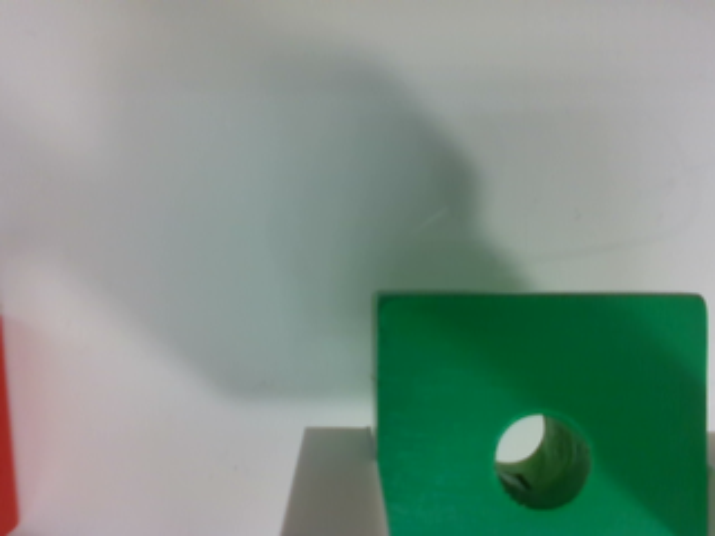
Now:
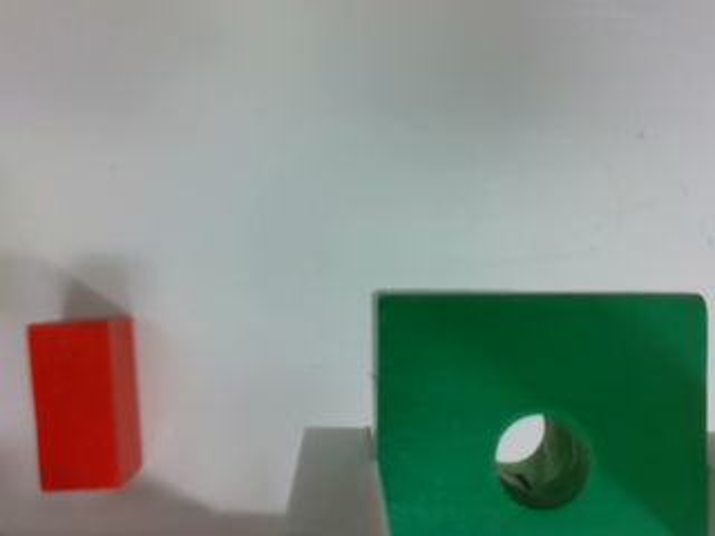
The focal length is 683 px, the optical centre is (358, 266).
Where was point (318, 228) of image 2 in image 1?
[268, 188]
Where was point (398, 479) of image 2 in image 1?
moved
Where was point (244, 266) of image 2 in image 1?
[161, 243]
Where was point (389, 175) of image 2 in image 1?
[372, 109]
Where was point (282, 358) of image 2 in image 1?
[217, 375]
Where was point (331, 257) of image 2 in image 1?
[288, 230]
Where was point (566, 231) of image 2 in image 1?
[628, 189]
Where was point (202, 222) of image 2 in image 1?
[99, 178]
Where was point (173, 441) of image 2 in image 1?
[60, 495]
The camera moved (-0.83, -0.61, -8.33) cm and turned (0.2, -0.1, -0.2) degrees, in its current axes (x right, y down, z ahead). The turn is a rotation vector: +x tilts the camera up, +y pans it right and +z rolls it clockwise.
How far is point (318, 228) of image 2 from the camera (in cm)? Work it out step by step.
Match in image 1: (268, 188)
Lens distortion: small
Without the rotation = (268, 188) rotated by (-0.2, 0.1, 0.2) degrees = (270, 190)
Parallax in x = 270 - 318 = -48 px
Pixels from centre = 270 - 358 = -88 px
Depth = (focal length * move right - pixels from centre * move ahead) / parallax = (683 * (-0.83) - (-88) * (-8.33)) / (-48) = (-566.89 - 733.04) / (-48) = -1299.93 / (-48) = 27.1 cm
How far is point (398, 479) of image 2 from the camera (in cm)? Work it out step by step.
Match in image 1: it moved, so can't triangulate
Depth by eye ~ 11.0 cm
